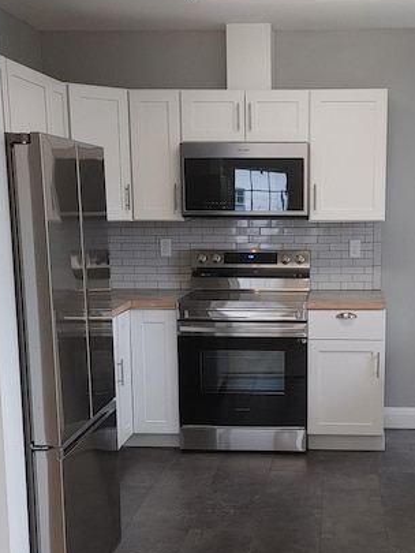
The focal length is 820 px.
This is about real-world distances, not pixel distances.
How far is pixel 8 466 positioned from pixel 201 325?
7.57 ft

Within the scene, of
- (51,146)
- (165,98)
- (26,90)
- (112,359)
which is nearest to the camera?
(51,146)

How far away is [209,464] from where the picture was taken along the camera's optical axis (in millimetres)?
4630

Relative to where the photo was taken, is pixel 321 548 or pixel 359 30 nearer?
pixel 321 548

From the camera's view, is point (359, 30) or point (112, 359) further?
point (359, 30)

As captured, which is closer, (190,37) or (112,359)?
(112,359)

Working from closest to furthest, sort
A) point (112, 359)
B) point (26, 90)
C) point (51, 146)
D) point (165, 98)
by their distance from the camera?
point (51, 146)
point (112, 359)
point (26, 90)
point (165, 98)

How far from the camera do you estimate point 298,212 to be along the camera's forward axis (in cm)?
491

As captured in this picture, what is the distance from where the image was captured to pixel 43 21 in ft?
16.6

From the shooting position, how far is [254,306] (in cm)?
475

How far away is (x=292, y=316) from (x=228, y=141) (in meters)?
1.10

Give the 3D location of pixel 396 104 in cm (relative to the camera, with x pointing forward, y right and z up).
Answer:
(513, 117, 106)

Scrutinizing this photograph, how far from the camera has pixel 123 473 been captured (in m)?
4.56

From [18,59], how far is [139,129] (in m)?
0.78

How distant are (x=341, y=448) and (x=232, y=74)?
234 centimetres

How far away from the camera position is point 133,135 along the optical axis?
5076 millimetres

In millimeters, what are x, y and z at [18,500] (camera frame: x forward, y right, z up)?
(2646, -604, -718)

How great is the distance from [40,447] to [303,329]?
227cm

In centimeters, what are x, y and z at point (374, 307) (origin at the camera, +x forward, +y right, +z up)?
(465, 96, -18)

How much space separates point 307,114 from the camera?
4.90m

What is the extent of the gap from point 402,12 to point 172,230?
6.30 feet

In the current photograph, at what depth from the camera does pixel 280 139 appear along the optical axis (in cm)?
493

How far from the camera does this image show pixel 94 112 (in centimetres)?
500
